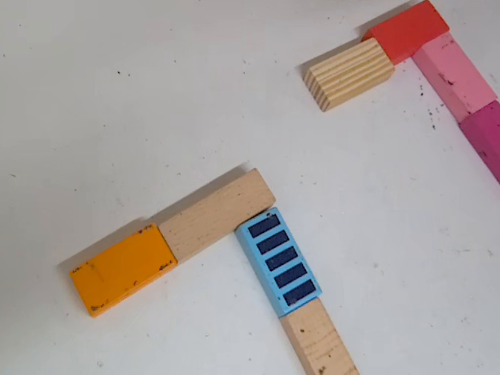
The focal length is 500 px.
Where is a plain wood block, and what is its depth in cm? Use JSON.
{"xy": [225, 208], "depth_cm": 30.9}
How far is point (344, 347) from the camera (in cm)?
29.0
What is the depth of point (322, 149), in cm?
34.6
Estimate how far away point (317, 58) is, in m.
0.370
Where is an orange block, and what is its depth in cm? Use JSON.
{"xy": [136, 261], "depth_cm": 29.2}
